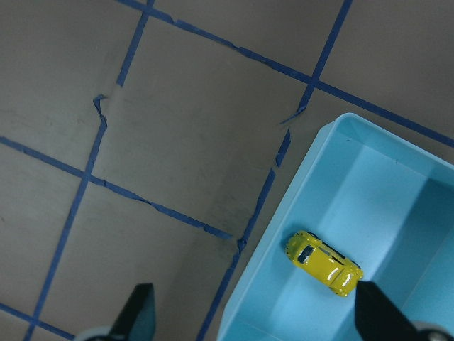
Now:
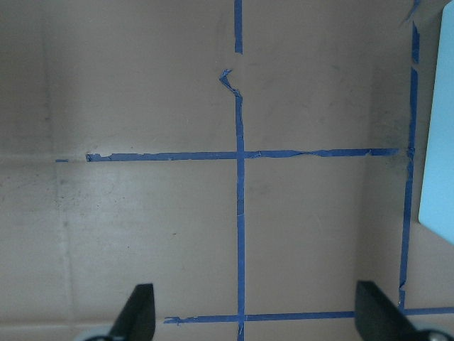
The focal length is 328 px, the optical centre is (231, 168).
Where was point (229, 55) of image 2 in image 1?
[109, 83]
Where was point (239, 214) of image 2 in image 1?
[65, 229]
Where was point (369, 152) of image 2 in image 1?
[203, 226]
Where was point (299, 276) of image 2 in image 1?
[98, 308]
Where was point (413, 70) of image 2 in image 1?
[271, 171]
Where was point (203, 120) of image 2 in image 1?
[65, 131]
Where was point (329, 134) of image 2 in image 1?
[173, 194]
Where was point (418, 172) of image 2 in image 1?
[241, 265]
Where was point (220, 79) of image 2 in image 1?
[94, 101]
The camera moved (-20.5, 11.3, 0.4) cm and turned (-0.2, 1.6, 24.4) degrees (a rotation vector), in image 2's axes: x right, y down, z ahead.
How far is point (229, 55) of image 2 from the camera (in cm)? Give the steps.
In image 1: (109, 83)
Lens distortion: small
Without the rotation = (109, 83) rotated by (0.2, -1.6, -24.4) degrees = (74, 141)
Parallax in x = 74 - 229 = -155 px
Pixels from centre = 74 - 231 = -157 px
Depth = (focal length * move right - pixels from centre * move ahead) / parallax = (328 * (-20.5) - (-157) * 0.4) / (-155) = (-6724 - (-62.8)) / (-155) = -6661.2 / (-155) = 43.0 cm
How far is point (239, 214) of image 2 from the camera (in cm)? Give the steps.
In image 1: (65, 229)
Lens distortion: small
Without the rotation = (65, 229) rotated by (0.2, -1.6, -24.4) degrees = (94, 294)
Parallax in x = 94 - 239 = -145 px
Pixels from centre = 94 - 231 = -137 px
Depth = (focal length * move right - pixels from centre * move ahead) / parallax = (328 * (-20.5) - (-137) * 0.4) / (-145) = (-6724 - (-54.8)) / (-145) = -6669.2 / (-145) = 46.0 cm
